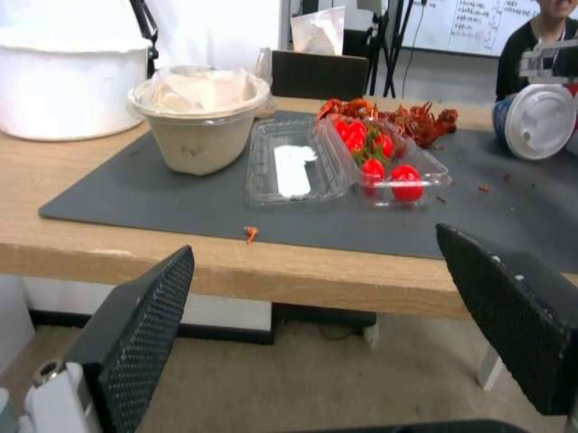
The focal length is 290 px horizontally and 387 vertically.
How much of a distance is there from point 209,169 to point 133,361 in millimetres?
266

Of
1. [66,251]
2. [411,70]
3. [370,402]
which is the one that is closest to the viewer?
[66,251]

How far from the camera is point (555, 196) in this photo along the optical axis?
1.136 ft

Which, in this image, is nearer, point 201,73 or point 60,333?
point 201,73

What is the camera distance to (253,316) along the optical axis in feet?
3.684

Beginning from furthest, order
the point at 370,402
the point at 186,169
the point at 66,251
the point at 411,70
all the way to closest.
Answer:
the point at 411,70, the point at 370,402, the point at 186,169, the point at 66,251

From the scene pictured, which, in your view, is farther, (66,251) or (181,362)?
(181,362)

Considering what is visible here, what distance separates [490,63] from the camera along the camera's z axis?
2512 mm

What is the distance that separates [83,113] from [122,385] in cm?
40.9

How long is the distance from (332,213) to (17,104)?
39.6 cm

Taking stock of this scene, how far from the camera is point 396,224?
274 millimetres

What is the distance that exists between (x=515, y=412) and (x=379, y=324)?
0.511 meters

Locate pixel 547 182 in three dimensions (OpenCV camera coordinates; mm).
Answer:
(343, -36, 381)

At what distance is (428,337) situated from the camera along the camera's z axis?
1257 mm

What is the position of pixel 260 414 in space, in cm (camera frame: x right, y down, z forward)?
(-9.0, 48.3, 96.1)

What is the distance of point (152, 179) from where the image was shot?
0.320 metres

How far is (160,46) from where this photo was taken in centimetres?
77.7

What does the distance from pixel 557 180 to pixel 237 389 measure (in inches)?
37.78

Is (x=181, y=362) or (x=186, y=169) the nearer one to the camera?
(x=186, y=169)

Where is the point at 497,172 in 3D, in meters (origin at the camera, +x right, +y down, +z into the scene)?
(0.291, -0.049, 0.403)

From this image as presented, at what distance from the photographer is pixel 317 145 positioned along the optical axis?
1.289 ft

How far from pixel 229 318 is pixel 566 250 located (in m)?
1.033

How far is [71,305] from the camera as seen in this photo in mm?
1153
